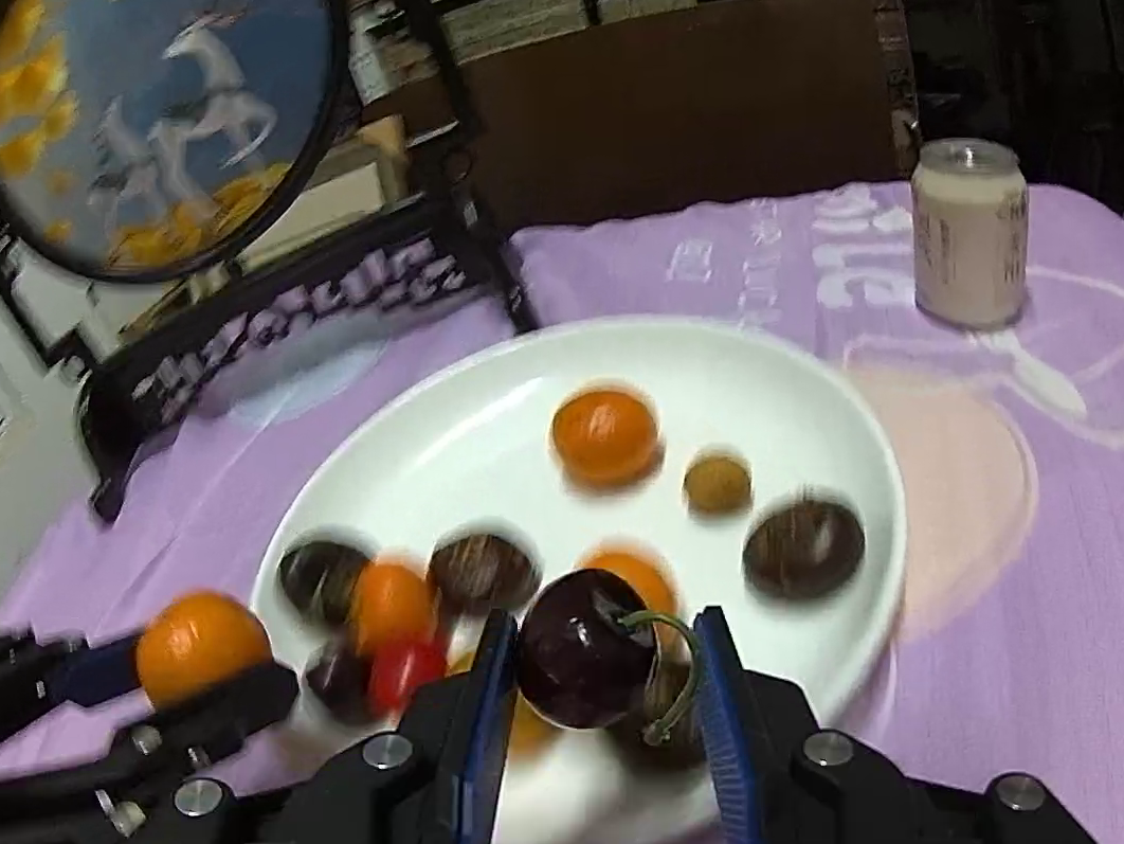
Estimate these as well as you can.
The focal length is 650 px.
[INFO] width (the dark cherry at (586, 671)): 25 millimetres
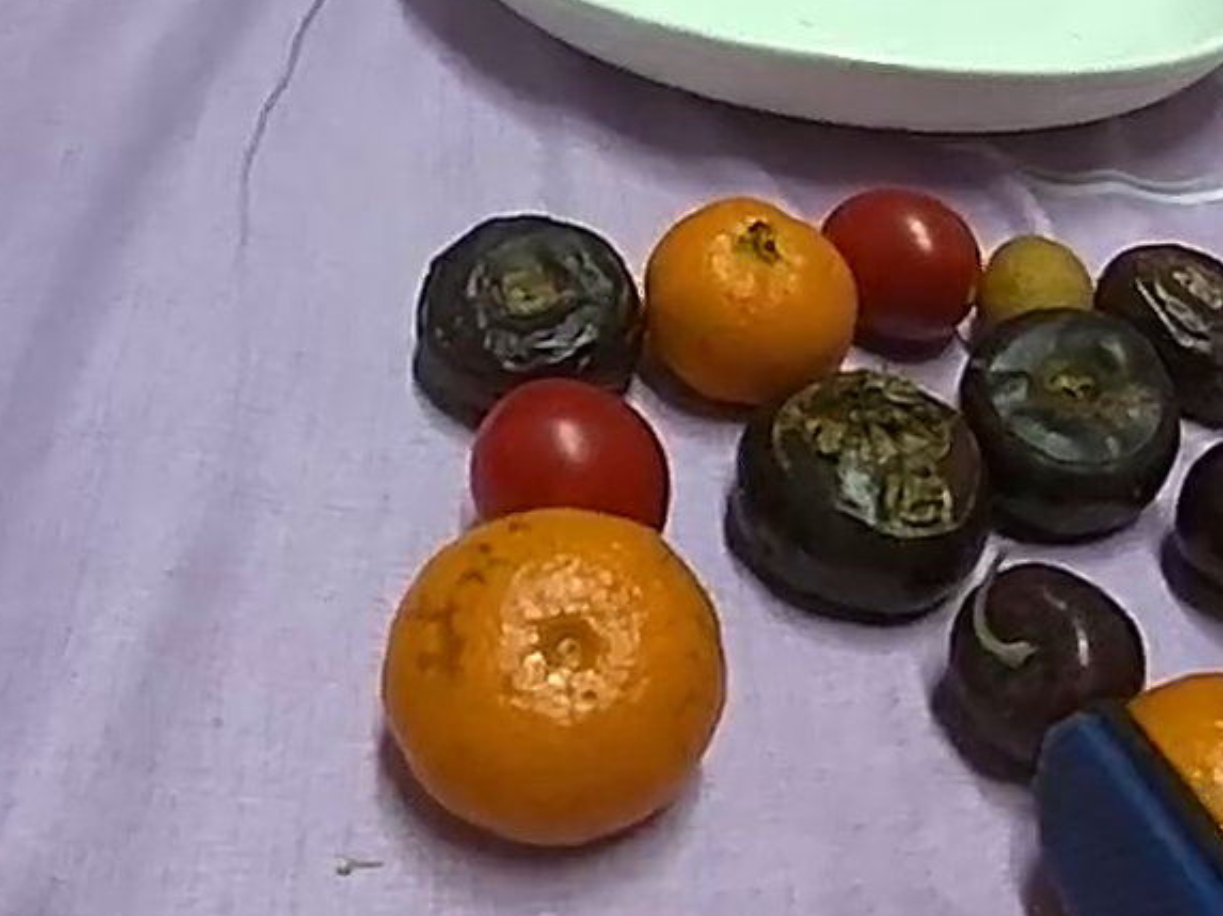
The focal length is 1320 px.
[INFO] width (the big mandarin at (551, 673)): 44 millimetres
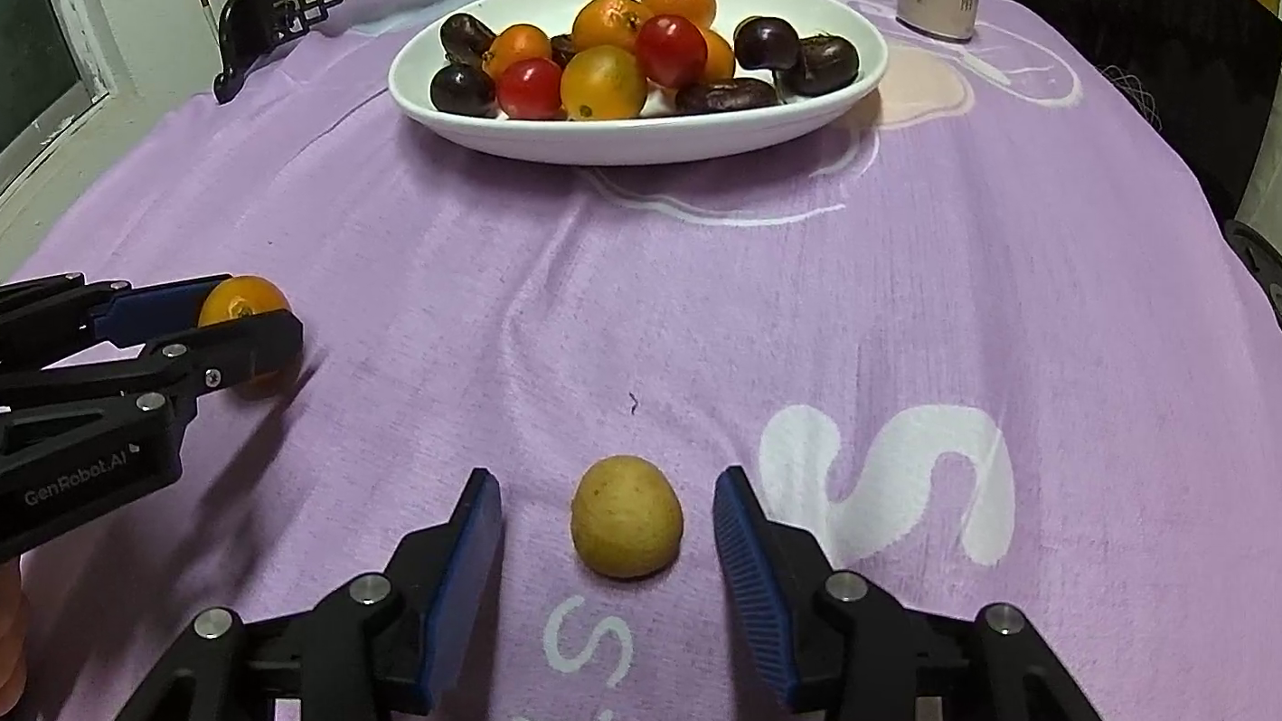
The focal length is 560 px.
[INFO] width (the small tan round fruit at (625, 503)): 23 millimetres
